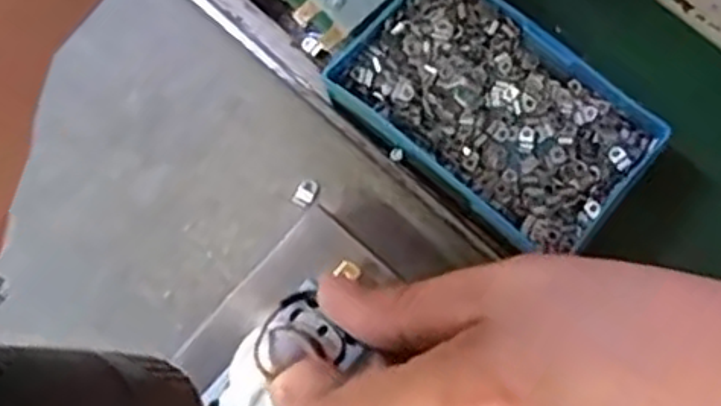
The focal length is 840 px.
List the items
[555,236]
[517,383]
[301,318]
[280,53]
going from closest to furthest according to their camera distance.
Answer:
[517,383], [301,318], [555,236], [280,53]

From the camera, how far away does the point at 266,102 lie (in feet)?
1.031

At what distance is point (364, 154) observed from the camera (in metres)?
0.312

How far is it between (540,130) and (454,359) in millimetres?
153

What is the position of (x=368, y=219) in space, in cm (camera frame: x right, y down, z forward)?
(0.3, 0.5, 30.2)

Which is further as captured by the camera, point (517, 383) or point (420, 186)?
point (420, 186)

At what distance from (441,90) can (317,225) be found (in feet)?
0.267

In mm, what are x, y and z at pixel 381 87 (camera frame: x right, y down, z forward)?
(8, -44, 323)

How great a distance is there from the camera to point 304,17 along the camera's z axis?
1.105 feet

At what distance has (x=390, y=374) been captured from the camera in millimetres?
197

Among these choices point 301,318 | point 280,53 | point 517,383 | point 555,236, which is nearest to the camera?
point 517,383

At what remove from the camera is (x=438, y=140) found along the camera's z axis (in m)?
0.322

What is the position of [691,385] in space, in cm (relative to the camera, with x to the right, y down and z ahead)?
(7.3, 4.0, 18.3)

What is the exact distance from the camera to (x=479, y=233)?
0.993 ft

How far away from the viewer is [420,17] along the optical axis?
1.063 ft

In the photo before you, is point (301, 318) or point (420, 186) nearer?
point (301, 318)

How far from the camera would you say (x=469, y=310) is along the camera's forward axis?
0.222m

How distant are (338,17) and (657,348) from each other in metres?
0.190

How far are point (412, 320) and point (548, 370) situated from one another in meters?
0.054

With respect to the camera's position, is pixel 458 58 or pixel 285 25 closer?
pixel 458 58

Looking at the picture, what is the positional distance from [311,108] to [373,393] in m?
0.143

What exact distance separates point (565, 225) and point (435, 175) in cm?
5.1

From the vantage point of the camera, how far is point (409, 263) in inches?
11.58
